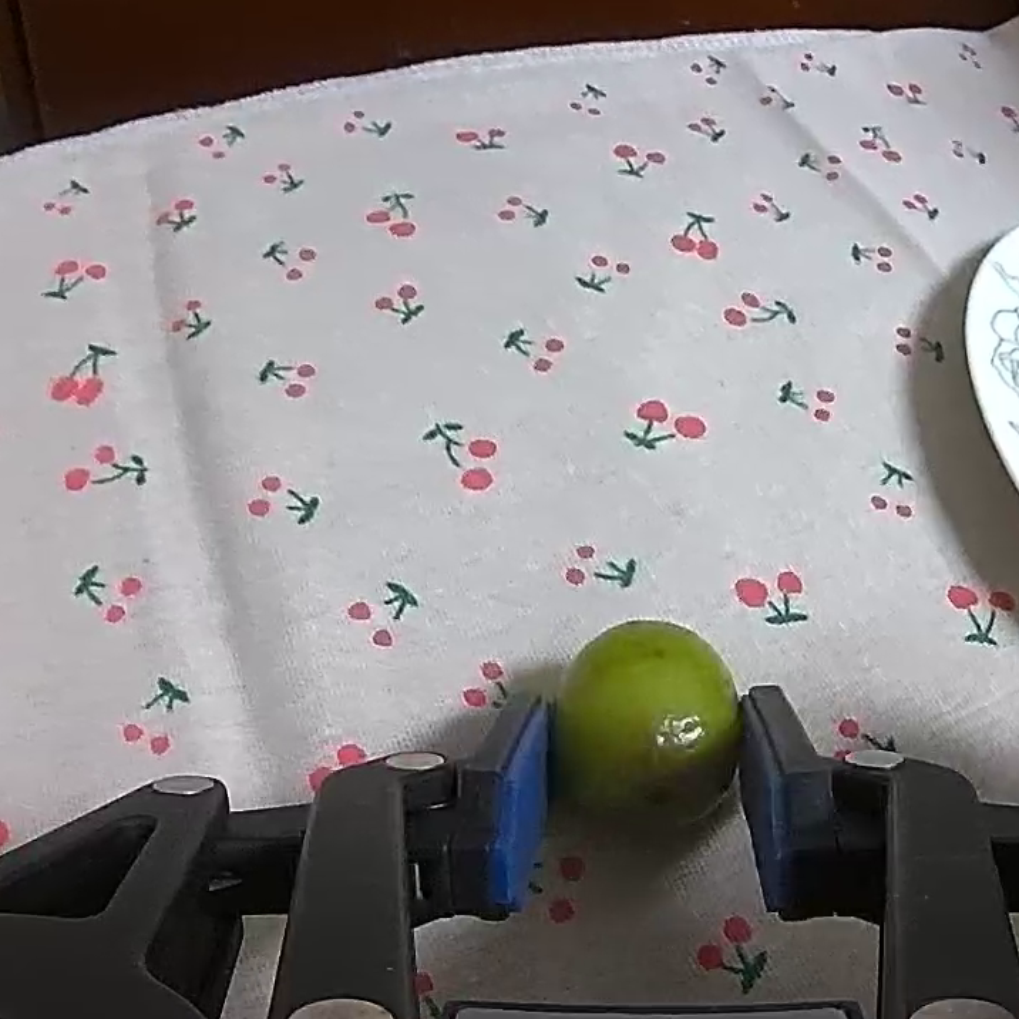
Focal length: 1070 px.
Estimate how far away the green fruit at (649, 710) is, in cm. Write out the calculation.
Physical size ≈ 2.8 cm
Edge pixels: (633, 813), (664, 622)
Size in pixels = √((664 − 633)² + (813 − 622)²) = 193 px
Depth = focal length × physical size ÷ size in pixels = 1070 × 2.8 ÷ 193 = 15.5 cm
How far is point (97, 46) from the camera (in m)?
0.31
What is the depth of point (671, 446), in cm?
22.4
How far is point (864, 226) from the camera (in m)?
0.29
